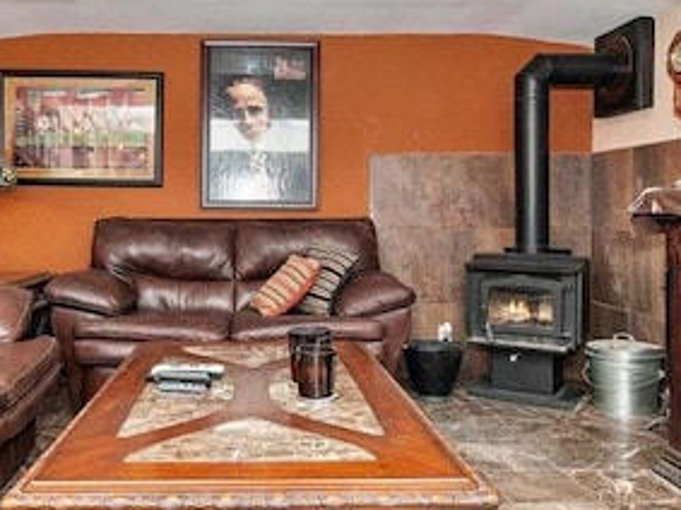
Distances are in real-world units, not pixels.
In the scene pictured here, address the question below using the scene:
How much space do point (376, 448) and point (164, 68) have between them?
3516mm

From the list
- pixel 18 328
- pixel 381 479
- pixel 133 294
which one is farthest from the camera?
pixel 133 294

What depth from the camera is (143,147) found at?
178 inches

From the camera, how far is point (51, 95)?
4420 mm

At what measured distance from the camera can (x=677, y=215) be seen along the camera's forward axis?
9.65ft

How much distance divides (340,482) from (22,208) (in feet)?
12.2

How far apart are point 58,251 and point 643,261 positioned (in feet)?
11.3

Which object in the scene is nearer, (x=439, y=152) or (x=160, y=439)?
(x=160, y=439)

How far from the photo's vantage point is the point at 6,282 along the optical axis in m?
3.51

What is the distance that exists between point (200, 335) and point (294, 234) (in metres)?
1.04

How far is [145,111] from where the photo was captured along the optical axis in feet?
14.8

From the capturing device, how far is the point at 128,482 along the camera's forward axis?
138 centimetres

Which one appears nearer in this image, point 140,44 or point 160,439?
point 160,439

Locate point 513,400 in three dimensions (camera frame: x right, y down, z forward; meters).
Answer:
(0.91, 0.78, 4.17)

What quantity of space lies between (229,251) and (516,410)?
1808 millimetres

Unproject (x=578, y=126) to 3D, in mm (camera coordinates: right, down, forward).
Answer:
(1503, -842, 4905)

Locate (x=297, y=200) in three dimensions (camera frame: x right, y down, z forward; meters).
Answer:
(-0.30, -0.35, 4.67)

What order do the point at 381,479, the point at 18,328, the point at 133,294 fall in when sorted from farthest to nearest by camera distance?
1. the point at 133,294
2. the point at 18,328
3. the point at 381,479

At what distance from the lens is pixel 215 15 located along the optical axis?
420 centimetres

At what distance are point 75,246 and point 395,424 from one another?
10.9ft

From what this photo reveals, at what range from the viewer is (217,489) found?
4.52 ft

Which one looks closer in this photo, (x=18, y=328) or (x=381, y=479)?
(x=381, y=479)

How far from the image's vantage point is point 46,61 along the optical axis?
4409mm
